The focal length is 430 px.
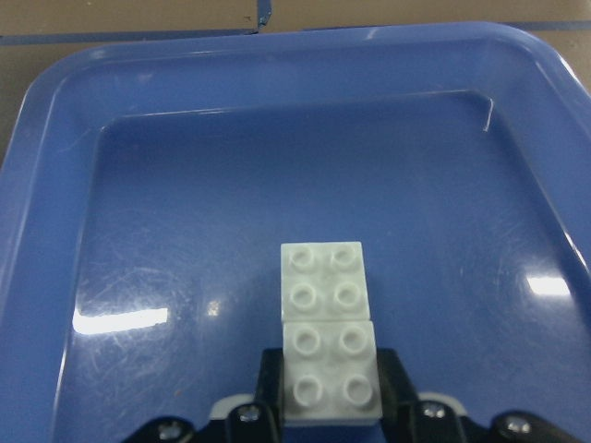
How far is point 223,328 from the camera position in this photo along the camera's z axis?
17.1 centimetres

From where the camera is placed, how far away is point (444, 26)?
0.23m

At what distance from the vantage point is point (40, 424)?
14.7cm

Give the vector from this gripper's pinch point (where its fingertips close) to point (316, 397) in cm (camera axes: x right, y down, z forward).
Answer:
(-0.6, -0.2, -2.4)

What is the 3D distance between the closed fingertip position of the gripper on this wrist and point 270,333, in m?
0.03

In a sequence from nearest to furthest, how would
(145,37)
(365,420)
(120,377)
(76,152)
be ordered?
(365,420) < (120,377) < (76,152) < (145,37)

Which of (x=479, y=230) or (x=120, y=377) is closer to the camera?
(x=120, y=377)

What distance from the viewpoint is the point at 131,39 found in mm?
275

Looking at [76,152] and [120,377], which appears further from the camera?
[76,152]

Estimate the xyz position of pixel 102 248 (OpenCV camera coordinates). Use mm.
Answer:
(-86, 12, 190)

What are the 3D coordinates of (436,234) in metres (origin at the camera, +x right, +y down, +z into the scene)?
(0.063, 0.006, 0.196)

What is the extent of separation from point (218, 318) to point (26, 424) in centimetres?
7.3

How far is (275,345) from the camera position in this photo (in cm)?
16.8

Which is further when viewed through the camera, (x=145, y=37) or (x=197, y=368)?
(x=145, y=37)

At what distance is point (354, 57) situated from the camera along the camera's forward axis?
0.23m

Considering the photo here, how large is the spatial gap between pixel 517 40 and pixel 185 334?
0.22 m

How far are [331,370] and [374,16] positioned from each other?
0.25m

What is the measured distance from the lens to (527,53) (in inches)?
8.80

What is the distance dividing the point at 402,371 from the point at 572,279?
0.324ft

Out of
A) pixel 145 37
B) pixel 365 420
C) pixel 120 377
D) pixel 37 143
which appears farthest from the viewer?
pixel 145 37

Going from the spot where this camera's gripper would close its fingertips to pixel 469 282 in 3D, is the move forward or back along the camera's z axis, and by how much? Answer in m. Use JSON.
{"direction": "forward", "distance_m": 0.023}

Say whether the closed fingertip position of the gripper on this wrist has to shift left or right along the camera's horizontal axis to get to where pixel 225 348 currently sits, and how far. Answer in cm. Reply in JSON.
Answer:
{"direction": "left", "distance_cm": 4.0}

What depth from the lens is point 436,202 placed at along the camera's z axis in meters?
0.21

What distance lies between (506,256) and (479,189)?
0.121 ft

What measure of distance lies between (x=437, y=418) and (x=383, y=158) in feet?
0.46

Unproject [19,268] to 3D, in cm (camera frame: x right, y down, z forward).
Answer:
(-10.2, 1.7, 15.7)

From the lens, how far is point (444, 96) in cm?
24.6
